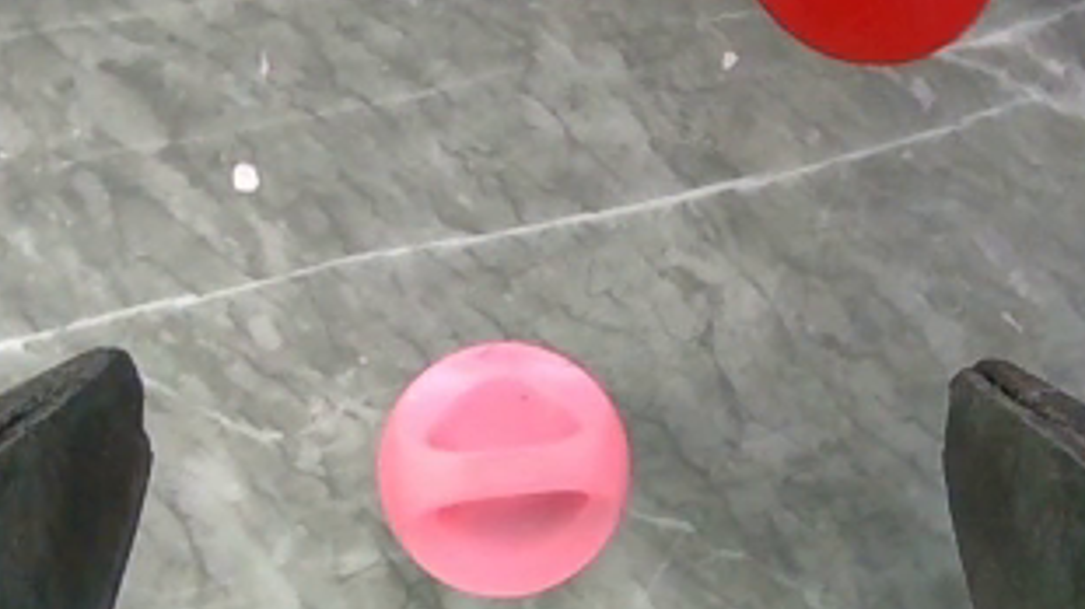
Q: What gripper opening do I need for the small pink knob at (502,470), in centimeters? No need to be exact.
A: Probably around 4 cm.
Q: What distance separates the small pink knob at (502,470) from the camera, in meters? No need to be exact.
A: 0.22 m.
